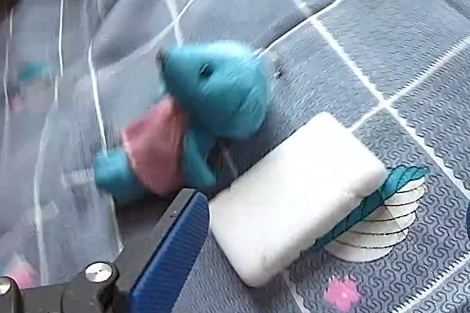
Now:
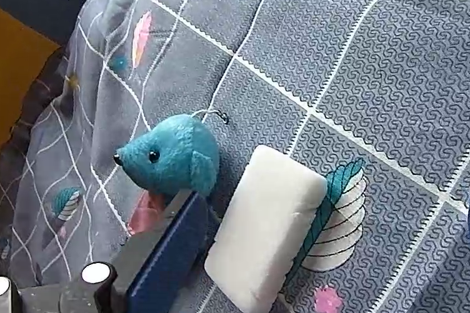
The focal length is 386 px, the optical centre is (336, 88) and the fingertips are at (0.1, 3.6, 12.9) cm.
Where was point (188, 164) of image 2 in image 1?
[242, 96]
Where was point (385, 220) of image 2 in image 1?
[435, 232]
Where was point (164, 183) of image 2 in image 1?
[205, 104]
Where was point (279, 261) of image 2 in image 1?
[306, 234]
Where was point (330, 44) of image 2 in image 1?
[424, 51]
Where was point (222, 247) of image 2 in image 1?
[241, 196]
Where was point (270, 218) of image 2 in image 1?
[314, 186]
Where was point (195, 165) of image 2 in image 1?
[250, 102]
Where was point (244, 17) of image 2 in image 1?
out of view
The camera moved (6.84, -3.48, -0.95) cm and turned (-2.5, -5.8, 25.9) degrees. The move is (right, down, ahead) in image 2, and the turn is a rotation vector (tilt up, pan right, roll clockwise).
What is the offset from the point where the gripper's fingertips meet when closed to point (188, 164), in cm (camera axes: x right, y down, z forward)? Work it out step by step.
Match in image 1: (242, 96)
Lens distortion: too large to triangulate
Depth ~ 23.3 cm
Right of the camera ~ -9.6 cm
Down from the camera ~ 4.9 cm
Offset = (right, down, depth) - fingertips = (-9.6, 4.9, 23.3) - (0.1, 3.6, 12.9) = (-9.7, 1.3, 10.4) cm
Would the fingertips close on that exact spot? no
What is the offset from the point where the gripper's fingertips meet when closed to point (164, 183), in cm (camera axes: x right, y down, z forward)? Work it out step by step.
Match in image 1: (205, 104)
Lens distortion: too large to triangulate
Depth ~ 23.3 cm
Right of the camera ~ -11.5 cm
Down from the camera ~ 6.3 cm
Offset = (right, down, depth) - fingertips = (-11.5, 6.3, 23.3) - (0.1, 3.6, 12.9) = (-11.6, 2.7, 10.4) cm
Would the fingertips close on that exact spot? no
